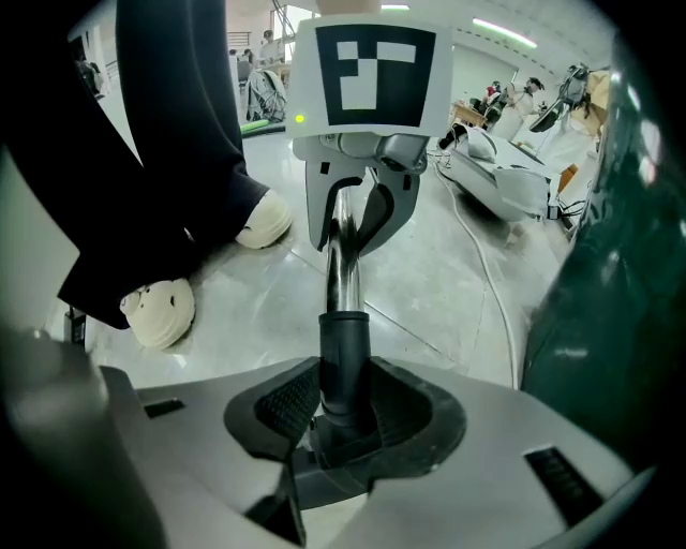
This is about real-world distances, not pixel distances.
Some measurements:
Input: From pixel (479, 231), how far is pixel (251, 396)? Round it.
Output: 0.54 m
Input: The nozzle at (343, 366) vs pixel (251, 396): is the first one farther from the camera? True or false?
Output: True
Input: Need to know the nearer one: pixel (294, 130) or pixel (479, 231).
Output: Pixel (294, 130)
